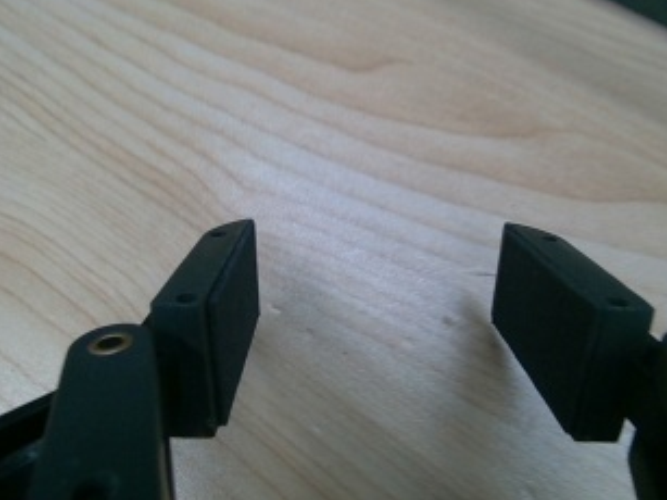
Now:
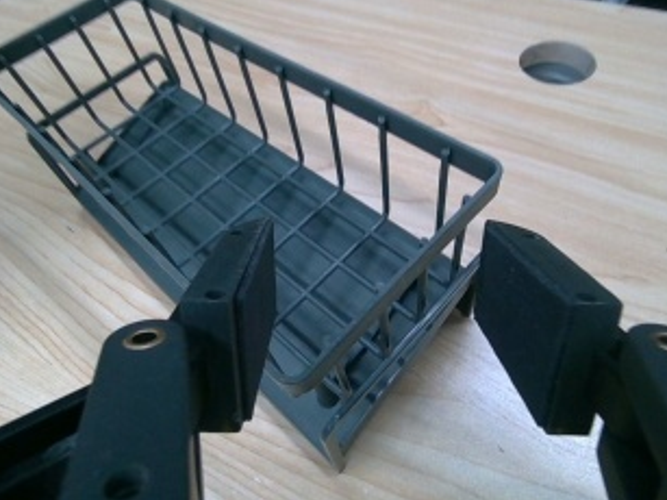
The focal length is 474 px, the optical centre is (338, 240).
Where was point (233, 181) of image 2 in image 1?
out of view
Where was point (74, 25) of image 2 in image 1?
out of view
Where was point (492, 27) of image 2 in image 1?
out of view
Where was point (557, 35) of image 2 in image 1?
out of view
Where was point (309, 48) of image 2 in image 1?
out of view
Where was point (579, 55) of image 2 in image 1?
out of view
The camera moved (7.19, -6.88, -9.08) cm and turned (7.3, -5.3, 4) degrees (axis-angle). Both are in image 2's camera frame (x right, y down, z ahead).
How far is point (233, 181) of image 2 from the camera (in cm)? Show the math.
In image 1: out of view, so can't triangulate
Estimated depth ≈ 25.0 cm
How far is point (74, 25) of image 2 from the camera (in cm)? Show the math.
In image 1: out of view, so can't triangulate
Estimated depth ≈ 23.9 cm
